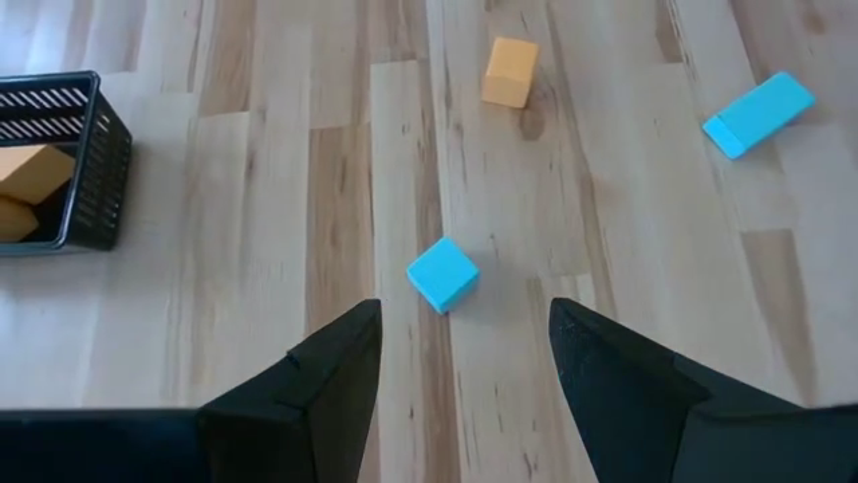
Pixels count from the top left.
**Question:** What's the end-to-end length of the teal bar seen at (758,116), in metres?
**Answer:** Around 0.066 m, longest side.

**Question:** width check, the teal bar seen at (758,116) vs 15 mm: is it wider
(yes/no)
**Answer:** yes

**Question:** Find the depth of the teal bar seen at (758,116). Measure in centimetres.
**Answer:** Approximately 27.0 cm.

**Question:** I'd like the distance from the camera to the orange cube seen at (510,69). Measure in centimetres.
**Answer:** The camera is 27.2 cm from the orange cube seen at (510,69).

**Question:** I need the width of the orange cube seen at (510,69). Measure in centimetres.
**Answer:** About 3.0 cm.

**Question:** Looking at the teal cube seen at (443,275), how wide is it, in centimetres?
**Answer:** 3.3 cm or so.

